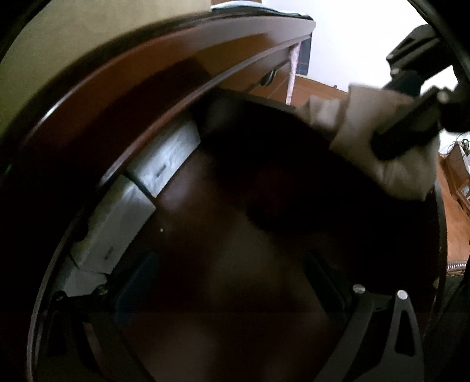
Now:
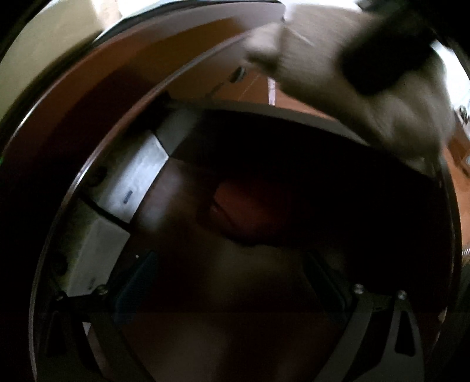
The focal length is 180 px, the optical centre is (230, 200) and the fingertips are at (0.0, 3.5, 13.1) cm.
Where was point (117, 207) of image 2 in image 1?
[149, 178]
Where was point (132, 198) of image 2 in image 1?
[163, 173]
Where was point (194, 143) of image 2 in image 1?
[227, 127]
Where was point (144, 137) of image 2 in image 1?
[186, 118]
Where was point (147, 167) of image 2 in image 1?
[183, 146]
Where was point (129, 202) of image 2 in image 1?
[161, 177]
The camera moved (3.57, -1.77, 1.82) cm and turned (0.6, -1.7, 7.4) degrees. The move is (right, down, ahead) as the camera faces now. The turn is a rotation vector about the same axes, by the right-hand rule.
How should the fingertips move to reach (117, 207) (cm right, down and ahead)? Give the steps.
Same point in image 1: (149, 178)
Lens distortion: too large to triangulate
Depth by eye ≈ 15.9 cm
Right of the camera ≈ -11.6 cm
Down from the camera ≈ 0.7 cm
From the fingertips = (right, down, depth) - fingertips = (-11.6, 0.7, 15.9) - (0.0, 3.5, 13.1) = (-11.6, -2.8, 2.8) cm
Between the fingers? no
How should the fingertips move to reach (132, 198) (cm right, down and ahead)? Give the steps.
Same point in image 1: (163, 173)
Lens distortion: too large to triangulate
Depth by eye ≈ 17.6 cm
Right of the camera ≈ -10.7 cm
Down from the camera ≈ -0.2 cm
From the fingertips = (right, down, depth) - fingertips = (-10.7, -0.2, 17.6) - (0.0, 3.5, 13.1) = (-10.7, -3.7, 4.5) cm
Between the fingers? no
